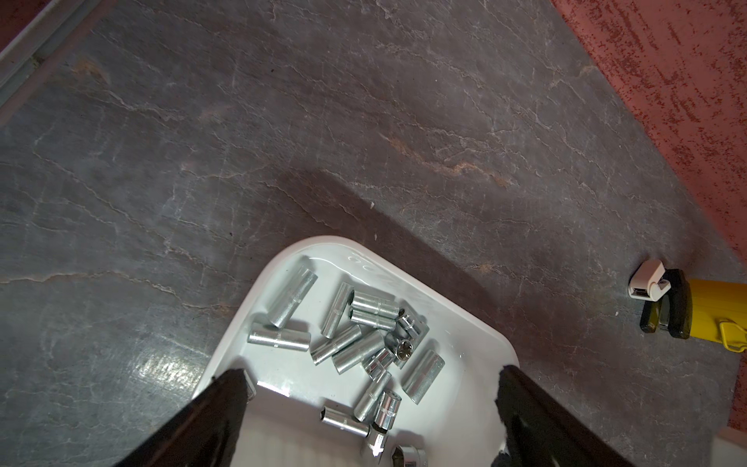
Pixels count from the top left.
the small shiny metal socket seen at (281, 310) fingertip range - 15.0 centimeters
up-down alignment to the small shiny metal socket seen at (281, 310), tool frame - down by 6.9 centimeters
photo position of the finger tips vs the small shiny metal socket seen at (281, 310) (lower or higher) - lower
